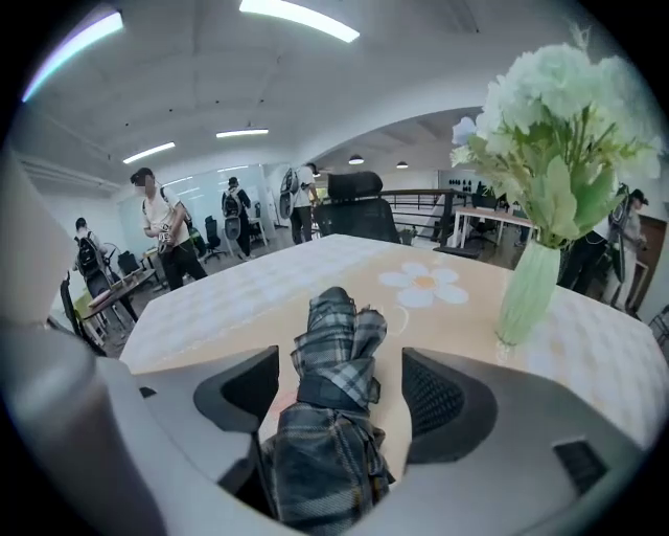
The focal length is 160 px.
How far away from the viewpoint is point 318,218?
866 mm

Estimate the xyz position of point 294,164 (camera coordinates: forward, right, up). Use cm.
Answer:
(447.3, -134.9, 336.9)

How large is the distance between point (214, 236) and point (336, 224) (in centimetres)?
422.1

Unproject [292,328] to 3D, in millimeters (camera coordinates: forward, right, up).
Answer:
(235, -69, -92)

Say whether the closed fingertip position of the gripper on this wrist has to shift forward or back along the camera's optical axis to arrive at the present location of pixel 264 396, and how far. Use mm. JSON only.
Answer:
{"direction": "back", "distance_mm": 43}

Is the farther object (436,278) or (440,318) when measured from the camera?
(436,278)

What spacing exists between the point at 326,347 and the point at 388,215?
102.4 cm

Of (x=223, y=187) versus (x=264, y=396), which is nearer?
(x=264, y=396)

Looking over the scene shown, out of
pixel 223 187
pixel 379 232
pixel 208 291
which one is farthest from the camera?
pixel 223 187

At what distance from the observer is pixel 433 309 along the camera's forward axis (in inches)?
9.13

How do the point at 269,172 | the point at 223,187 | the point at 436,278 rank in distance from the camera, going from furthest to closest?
the point at 269,172
the point at 223,187
the point at 436,278

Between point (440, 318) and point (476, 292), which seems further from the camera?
point (476, 292)

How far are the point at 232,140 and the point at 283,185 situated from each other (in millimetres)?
3123

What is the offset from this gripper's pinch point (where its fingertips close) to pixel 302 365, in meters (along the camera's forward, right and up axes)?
(0.020, -0.023, -0.033)

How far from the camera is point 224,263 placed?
10.494 ft

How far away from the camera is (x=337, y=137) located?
2962 mm

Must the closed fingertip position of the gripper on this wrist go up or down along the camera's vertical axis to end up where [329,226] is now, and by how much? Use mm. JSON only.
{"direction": "up", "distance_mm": 293}

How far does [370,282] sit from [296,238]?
2361 millimetres

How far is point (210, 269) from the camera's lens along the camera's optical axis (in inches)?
115.74

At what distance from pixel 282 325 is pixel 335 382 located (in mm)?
159

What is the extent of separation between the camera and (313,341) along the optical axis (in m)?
0.133

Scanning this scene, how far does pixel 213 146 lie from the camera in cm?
293.4

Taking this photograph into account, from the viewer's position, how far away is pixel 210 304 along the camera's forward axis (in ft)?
1.037

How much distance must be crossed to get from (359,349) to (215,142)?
5.479m

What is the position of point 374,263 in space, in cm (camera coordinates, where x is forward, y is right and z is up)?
(42.3, 10.5, 1.7)

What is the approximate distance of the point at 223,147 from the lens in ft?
10.153

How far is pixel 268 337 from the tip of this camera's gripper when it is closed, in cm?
15.7
